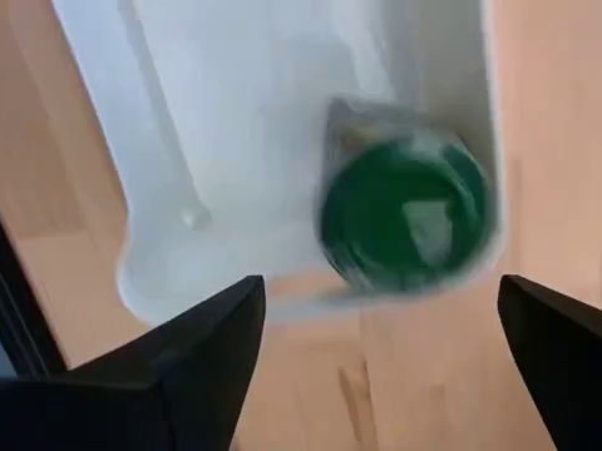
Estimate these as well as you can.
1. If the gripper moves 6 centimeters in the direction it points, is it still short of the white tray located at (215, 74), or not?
Yes.
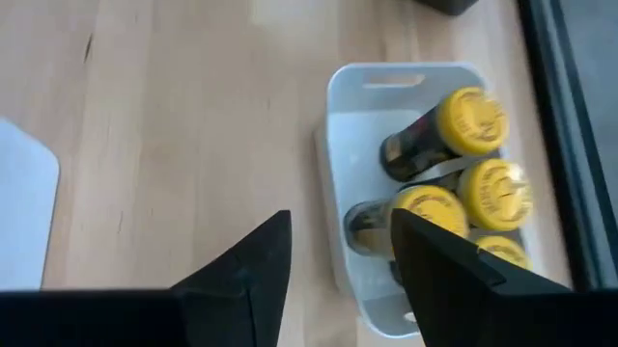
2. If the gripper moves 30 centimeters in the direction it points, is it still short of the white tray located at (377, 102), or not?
No.
